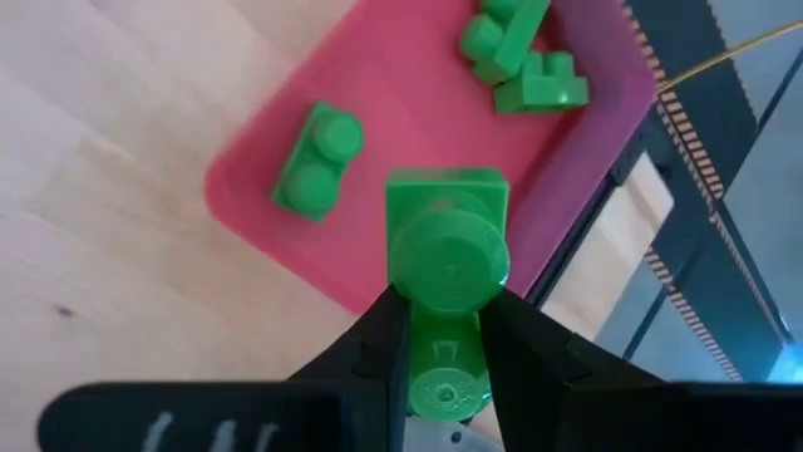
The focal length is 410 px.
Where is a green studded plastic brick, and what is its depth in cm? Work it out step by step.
Position in the image: (497, 54)
Opposite edges: (471, 20), (528, 47)
Span in pixels = √((528 − 471)² + (47 − 20)²) = 63 px
Physical span ≈ 4.1 cm
Distance = focal length × physical span / span in pixels = 410 × 4.1 / 63 = 26.7 cm
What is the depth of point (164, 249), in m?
0.215
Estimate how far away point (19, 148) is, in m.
0.182
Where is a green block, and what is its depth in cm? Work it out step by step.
Position in the image: (328, 146)
Opposite edges: (297, 212), (343, 112)
Span in pixels = √((343 − 297)² + (212 − 112)²) = 110 px
Physical span ≈ 5.7 cm
Distance = focal length × physical span / span in pixels = 410 × 5.7 / 110 = 21.2 cm
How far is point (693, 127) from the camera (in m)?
1.854
